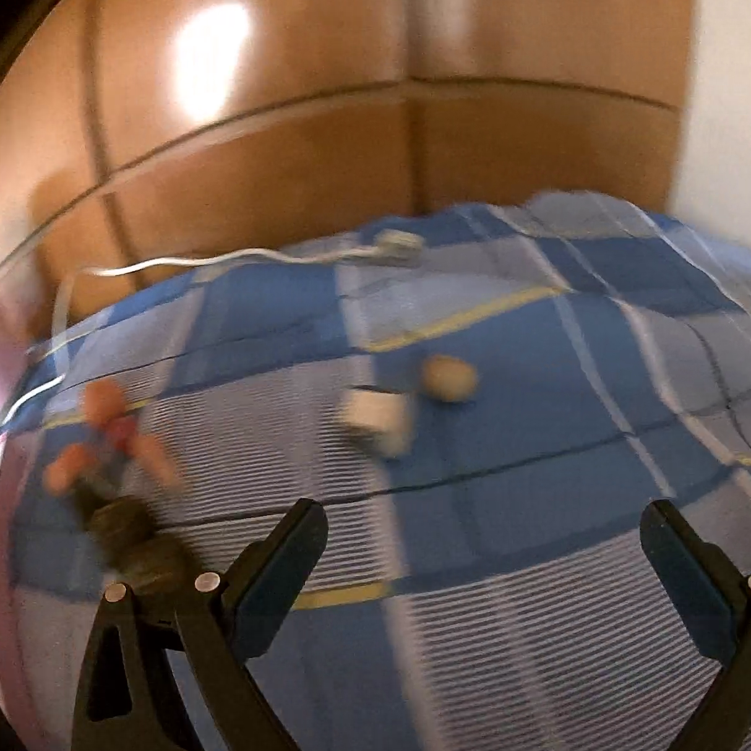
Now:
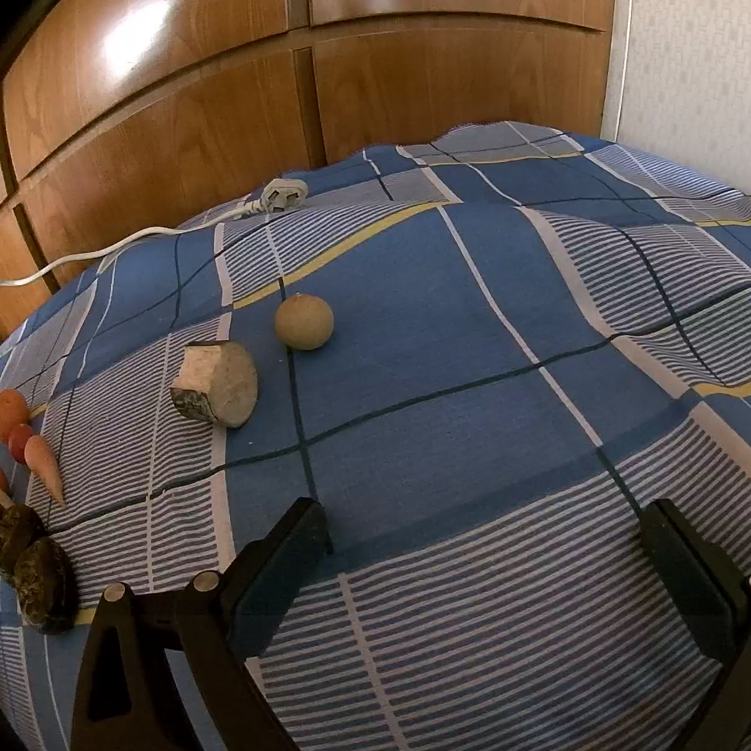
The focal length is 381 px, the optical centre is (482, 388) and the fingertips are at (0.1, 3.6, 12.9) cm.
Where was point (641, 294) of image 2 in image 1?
[704, 381]
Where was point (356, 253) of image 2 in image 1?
[485, 325]
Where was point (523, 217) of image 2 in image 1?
[618, 310]
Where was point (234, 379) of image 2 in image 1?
[395, 422]
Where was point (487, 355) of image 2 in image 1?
[590, 424]
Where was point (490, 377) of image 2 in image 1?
[593, 441]
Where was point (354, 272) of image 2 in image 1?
[484, 341]
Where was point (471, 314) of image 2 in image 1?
[578, 389]
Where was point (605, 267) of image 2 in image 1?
[678, 357]
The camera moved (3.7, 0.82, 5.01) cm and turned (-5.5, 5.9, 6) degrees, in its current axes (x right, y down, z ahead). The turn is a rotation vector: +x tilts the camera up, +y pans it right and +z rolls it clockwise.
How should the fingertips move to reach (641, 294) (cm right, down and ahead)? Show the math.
Match in image 1: (704, 381)
Lens distortion: too large to triangulate
Depth by eye: about 16.8 cm
Right of the camera: about 7.7 cm
Down from the camera: about -4.5 cm
From the fingertips = (right, down, depth) - fingertips = (7.7, -4.5, 16.8) - (0.1, 3.6, 12.9) = (7.6, -8.1, 3.9) cm
Between the fingers? no
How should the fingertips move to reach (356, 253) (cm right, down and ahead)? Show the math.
Match in image 1: (485, 325)
Lens distortion: too large to triangulate
Depth by eye: about 18.3 cm
Right of the camera: about -6.6 cm
Down from the camera: about -7.0 cm
From the fingertips = (right, down, depth) - fingertips = (-6.6, -7.0, 18.3) - (0.1, 3.6, 12.9) = (-6.7, -10.6, 5.4) cm
Between the fingers? no
